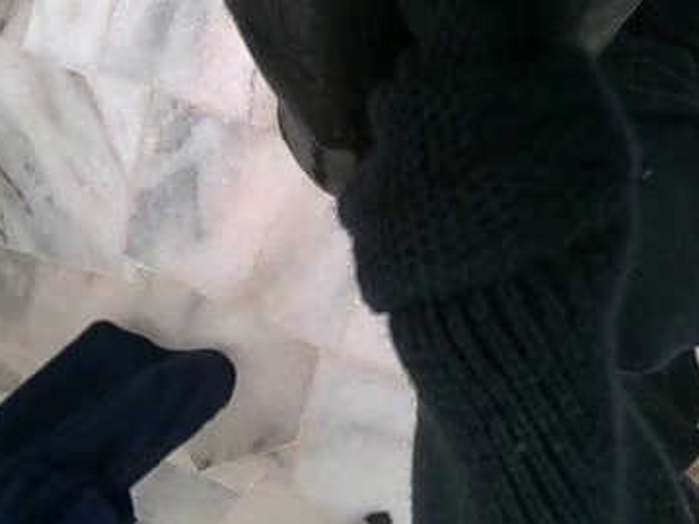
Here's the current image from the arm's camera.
Operator: please estimate depth for the spot at pixel (345, 478)
Use millimeters. Just the number.
Robot: 1108
Operator: How far does the knit at (544, 367) lie from the point of view of this shot (millimeters)? Just the number.
Robot: 59
Operator: How much distance lies between the knit at (544, 367) and the spot at pixel (14, 248), point to point (millimeters)? Just the number.
Robot: 1198
Operator: What distance separates the spot at pixel (166, 215) from the camera (millimeters)? Just the number.
Robot: 1039
Operator: Checking: how far is the spot at pixel (14, 248) from my camera right now (millimeters)? Just the number.
Robot: 1143
Operator: If I'm looking through this camera, how far away is the spot at pixel (154, 224) (millimeters)? Just the number.
Robot: 1050
